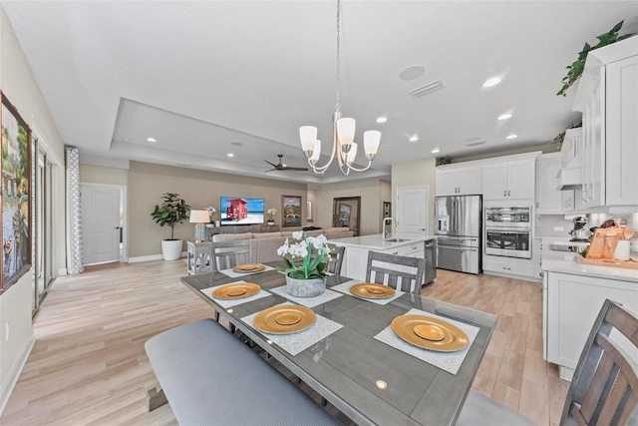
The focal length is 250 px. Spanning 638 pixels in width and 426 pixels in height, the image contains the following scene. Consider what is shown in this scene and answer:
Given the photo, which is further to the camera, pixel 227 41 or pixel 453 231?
pixel 453 231

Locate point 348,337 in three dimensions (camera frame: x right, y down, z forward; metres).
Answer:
(0.13, 0.54, 1.06)

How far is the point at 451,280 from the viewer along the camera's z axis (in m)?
4.46

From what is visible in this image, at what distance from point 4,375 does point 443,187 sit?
6392 millimetres

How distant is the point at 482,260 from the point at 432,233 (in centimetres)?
111

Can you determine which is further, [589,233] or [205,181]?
[205,181]

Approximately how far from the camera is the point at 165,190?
6.61 meters

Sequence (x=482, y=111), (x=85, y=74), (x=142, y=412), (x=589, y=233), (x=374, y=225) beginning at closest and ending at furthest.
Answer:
(x=142, y=412)
(x=85, y=74)
(x=482, y=111)
(x=589, y=233)
(x=374, y=225)

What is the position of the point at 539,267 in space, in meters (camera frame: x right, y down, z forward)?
(3.84, 0.95, 4.28)

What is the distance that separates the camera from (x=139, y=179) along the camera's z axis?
6.21m

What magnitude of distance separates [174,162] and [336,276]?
582 centimetres

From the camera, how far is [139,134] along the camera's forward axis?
15.0ft

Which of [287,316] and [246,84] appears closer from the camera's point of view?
[287,316]

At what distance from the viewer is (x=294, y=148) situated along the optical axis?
5371mm

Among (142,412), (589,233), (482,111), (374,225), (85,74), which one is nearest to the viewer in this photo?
(142,412)

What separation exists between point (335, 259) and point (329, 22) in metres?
1.80

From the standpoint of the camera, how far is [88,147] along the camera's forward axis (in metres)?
4.81

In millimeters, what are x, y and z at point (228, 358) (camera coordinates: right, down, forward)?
(-469, 756, 1278)

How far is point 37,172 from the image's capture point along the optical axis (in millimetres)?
2840

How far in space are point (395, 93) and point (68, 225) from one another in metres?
6.33

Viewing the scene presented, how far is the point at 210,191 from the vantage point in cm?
739

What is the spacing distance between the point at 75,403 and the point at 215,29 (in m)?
2.71

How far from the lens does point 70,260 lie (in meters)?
4.74
